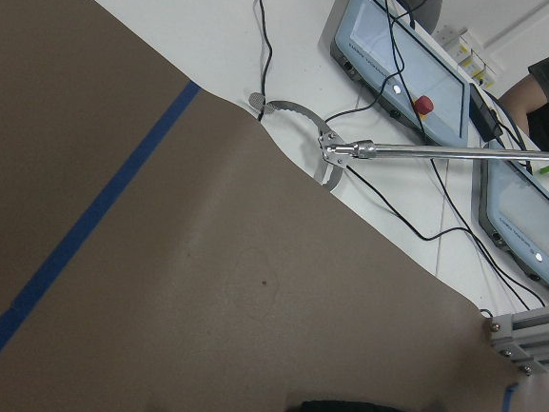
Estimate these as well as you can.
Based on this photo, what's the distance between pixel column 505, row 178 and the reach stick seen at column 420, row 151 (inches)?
10.8 in
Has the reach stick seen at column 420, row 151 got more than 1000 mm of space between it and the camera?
no
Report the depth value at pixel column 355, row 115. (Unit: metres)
0.664 m
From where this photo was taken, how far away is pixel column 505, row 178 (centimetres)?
81.6 cm
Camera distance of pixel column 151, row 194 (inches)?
11.5 in
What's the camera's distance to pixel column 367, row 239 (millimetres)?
400 mm
